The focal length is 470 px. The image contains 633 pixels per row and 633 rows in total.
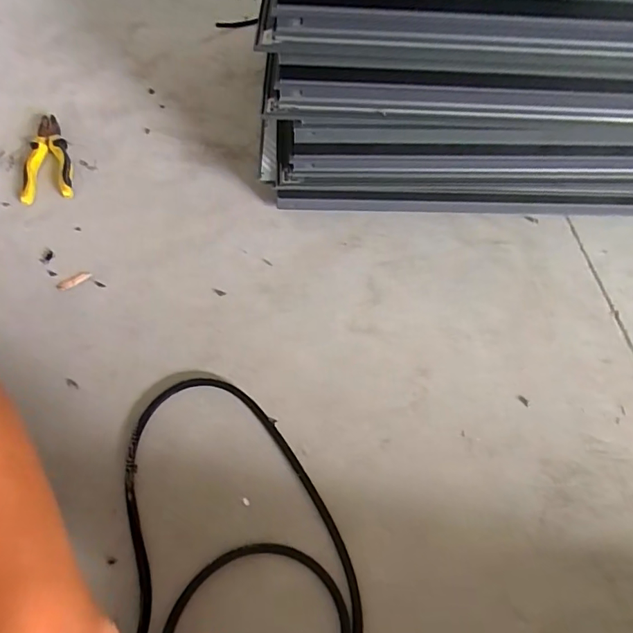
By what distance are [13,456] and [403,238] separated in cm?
52.8

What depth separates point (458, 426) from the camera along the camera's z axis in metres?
0.514

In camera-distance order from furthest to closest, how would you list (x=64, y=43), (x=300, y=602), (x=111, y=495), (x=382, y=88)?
(x=64, y=43), (x=382, y=88), (x=111, y=495), (x=300, y=602)

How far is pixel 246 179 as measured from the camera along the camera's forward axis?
724mm

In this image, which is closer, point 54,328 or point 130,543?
point 130,543

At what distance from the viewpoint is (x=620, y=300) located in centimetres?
60.8

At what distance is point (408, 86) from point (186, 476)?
1.606 feet

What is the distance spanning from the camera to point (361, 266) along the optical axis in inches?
25.11

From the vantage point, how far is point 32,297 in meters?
0.595

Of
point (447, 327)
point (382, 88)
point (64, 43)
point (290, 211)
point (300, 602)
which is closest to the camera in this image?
point (300, 602)

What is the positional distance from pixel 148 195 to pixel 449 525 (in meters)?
0.580

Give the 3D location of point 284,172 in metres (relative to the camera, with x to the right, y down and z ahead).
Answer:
(-0.041, -0.184, 0.596)

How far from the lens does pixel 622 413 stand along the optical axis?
52.5cm

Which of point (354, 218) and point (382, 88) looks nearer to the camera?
point (382, 88)

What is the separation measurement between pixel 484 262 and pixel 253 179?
0.365 meters

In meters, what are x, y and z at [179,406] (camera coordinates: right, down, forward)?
(-0.151, 0.100, 0.519)

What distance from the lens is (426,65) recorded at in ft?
1.662

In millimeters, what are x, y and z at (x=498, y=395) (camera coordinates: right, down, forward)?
(208, 91, 536)

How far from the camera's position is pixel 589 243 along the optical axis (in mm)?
658

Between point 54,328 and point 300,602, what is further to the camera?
point 54,328

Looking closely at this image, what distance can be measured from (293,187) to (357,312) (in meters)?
0.188

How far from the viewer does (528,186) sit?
2.079 feet

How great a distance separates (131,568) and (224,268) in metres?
0.359
